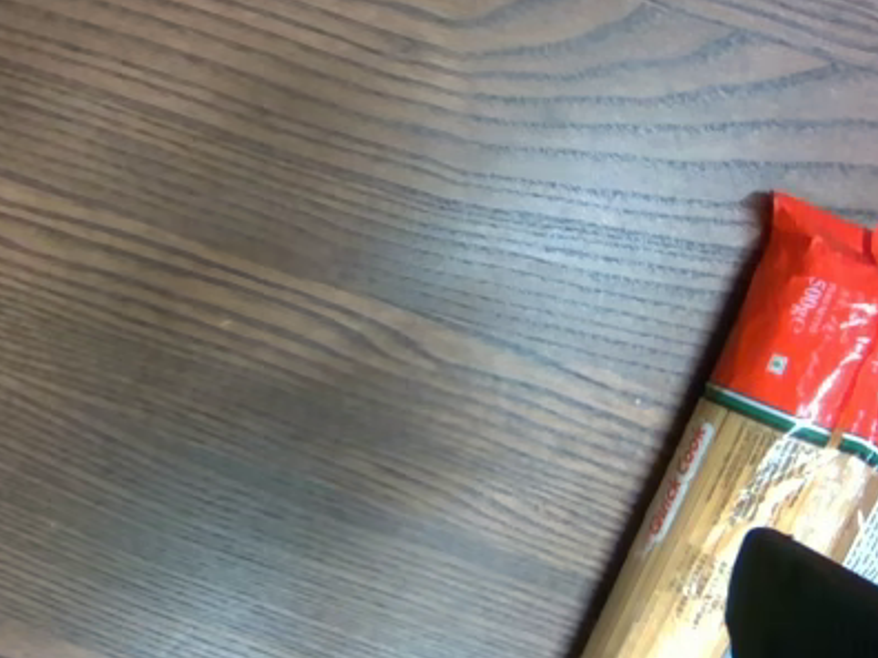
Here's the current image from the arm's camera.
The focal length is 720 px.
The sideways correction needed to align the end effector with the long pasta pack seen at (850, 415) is 157 millimeters to the right.
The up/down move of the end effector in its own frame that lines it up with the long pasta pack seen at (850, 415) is 51 millimeters down.
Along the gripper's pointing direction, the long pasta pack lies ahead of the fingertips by 112 millimeters.
